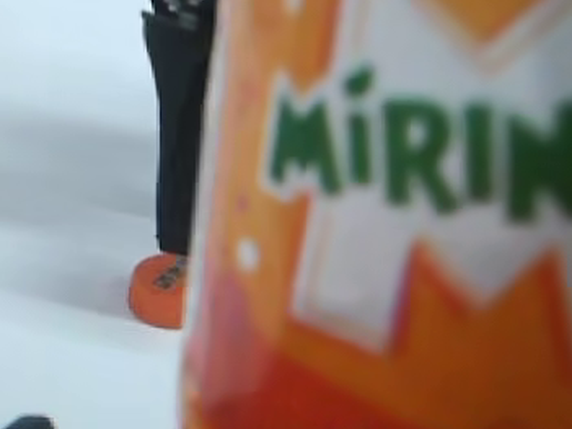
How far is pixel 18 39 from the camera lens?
1.676 feet

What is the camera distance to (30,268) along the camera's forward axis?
0.991 feet

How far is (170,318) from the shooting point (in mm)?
284

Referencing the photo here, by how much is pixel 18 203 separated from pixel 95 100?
0.409 feet

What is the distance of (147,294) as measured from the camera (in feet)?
0.935

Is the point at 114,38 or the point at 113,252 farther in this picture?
the point at 114,38

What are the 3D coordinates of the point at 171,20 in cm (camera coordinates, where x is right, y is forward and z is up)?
(-3.5, 24.7, 5.9)

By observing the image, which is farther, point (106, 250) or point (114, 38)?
point (114, 38)

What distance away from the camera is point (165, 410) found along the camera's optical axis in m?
0.249

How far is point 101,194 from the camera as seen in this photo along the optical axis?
0.360 m

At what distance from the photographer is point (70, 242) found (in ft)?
1.056

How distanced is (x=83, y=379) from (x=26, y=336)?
2.9 cm

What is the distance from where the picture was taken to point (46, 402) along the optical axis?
24.4 cm

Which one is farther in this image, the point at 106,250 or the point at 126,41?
the point at 126,41

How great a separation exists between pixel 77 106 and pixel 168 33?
0.689 ft

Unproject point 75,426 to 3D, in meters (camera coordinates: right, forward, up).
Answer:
(-0.062, 0.236, -0.062)

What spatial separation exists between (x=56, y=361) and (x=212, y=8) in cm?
12.2

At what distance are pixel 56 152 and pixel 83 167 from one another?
18 mm

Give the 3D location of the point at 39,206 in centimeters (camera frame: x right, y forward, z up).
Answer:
(-10.4, 34.2, 0.3)

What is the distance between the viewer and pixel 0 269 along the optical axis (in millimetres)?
298
